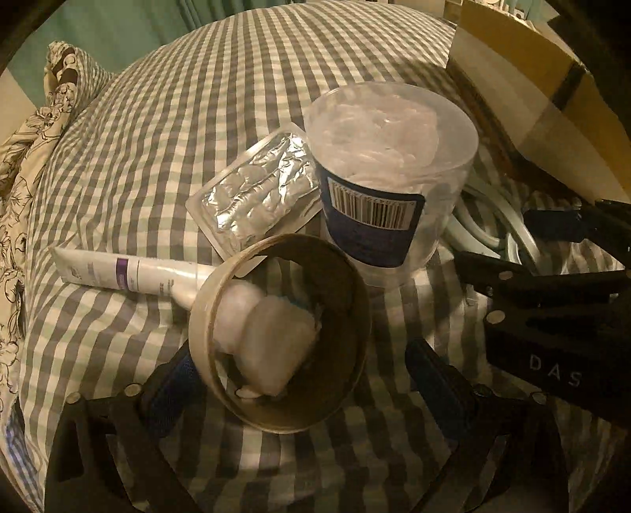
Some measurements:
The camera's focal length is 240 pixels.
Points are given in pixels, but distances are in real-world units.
Between the spot at (107, 314) and the spot at (251, 206), the distance is 10.9 centimetres.
Looking through the camera, the spot at (286, 134) is about 15.3 centimetres away.
In this image, the depth of the spot at (286, 168) is roughly 14.4 centimetres.
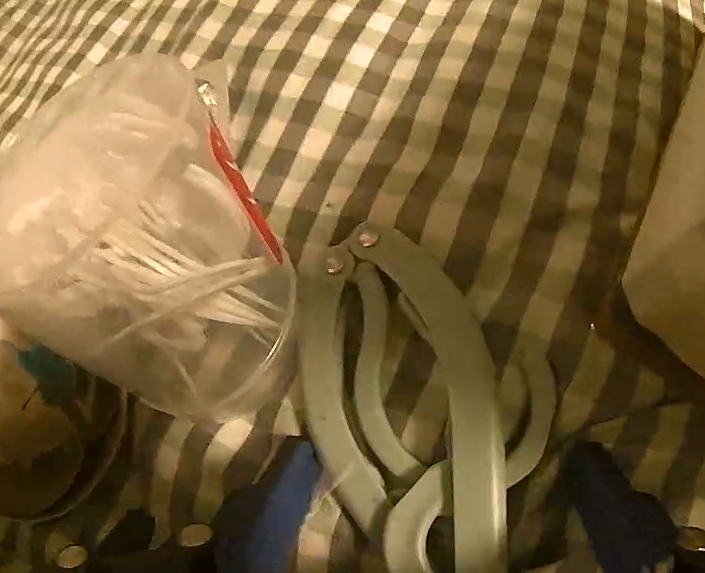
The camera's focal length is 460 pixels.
Between the spot at (169, 530) and the spot at (641, 554), the distance is 13.3 centimetres.
Looking through the camera, the spot at (508, 468) is about 9.4 centimetres away.
In this image, the depth of the spot at (503, 552) is roughly 8.5 centimetres.
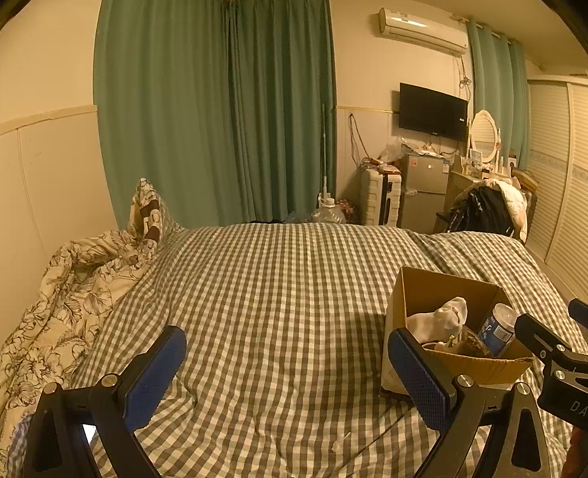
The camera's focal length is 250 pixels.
Between the spot at (419, 75) and the spot at (257, 132), the distance is 163.7 centimetres.
Looking through the camera, the spot at (275, 428) is about 25.7 centimetres away.
In this image, the depth of the spot at (257, 132) is roughly 210.0 centimetres.
